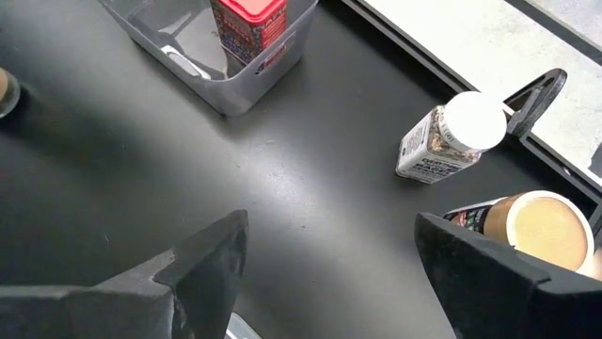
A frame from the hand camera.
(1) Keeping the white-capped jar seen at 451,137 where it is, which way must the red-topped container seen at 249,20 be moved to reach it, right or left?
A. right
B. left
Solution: A.
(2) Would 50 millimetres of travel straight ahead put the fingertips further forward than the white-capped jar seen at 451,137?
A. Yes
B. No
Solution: B.
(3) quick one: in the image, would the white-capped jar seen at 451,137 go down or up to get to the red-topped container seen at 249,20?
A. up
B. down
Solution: A.
